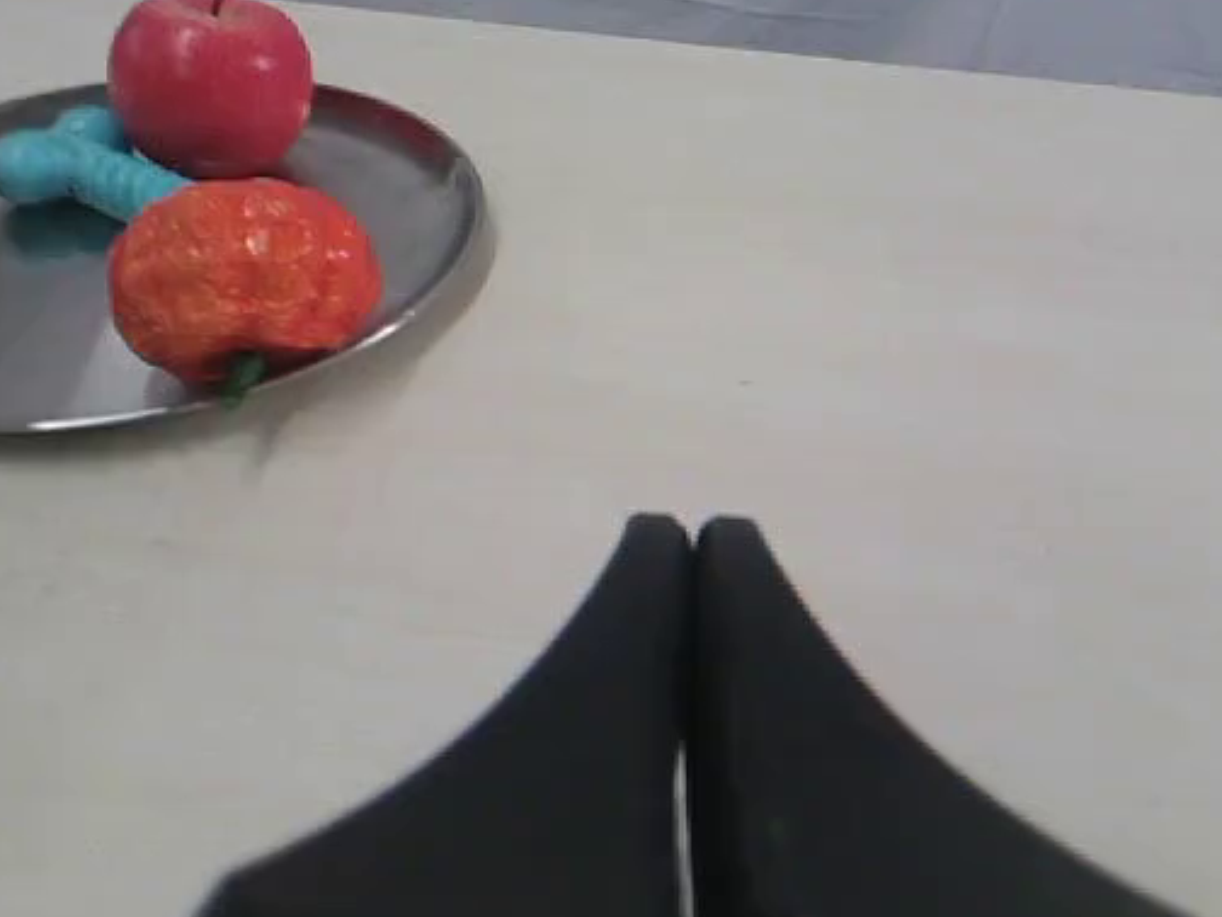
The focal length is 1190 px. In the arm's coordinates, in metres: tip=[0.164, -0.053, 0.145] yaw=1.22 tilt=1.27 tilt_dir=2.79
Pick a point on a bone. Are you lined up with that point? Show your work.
Bone: pixel (81, 168)
Going straight down, the gripper lands: below the image
Error right in the image ≈ -0.227 m
Error up in the image ≈ 0.339 m
Image right, in the arm's axes = (cos(yaw), sin(yaw)) = (cos(1.22), sin(1.22)) = (0.344, 0.939)
Image up, in the arm's axes = (-sin(yaw), cos(yaw)) = (-0.939, 0.344)
Move = error right · image right + error up · image up = -0.227 · (0.344, 0.939) + 0.339 · (-0.939, 0.344) = (-0.396, -0.097) m
Target = tip + move = (0.164, -0.053) + (-0.396, -0.097) = (-0.232, -0.150) m
Length of the move = √((-0.396)² + (-0.097)²) = 0.408 m
Lined up (within 0.02 m)? 0.408 ≥ 0.02, so no
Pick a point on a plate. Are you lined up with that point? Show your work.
Plate: pixel (413, 183)
Going straight down, the gripper lands: below the image
Error right in the image ≈ -0.104 m
Error up in the image ≈ 0.371 m
Image right, in the arm's axes = (cos(yaw), sin(yaw)) = (cos(1.22), sin(1.22)) = (0.344, 0.939)
Image up, in the arm's axes = (-sin(yaw), cos(yaw)) = (-0.939, 0.344)
Move = error right · image right + error up · image up = -0.104 · (0.344, 0.939) + 0.371 · (-0.939, 0.344) = (-0.384, 0.030) m
Target = tip + move = (0.164, -0.053) + (-0.384, 0.030) = (-0.220, -0.023) m
Length of the move = √((-0.384)² + 0.030²) = 0.385 m
Lined up (within 0.02 m)? 0.385 ≥ 0.02, so no
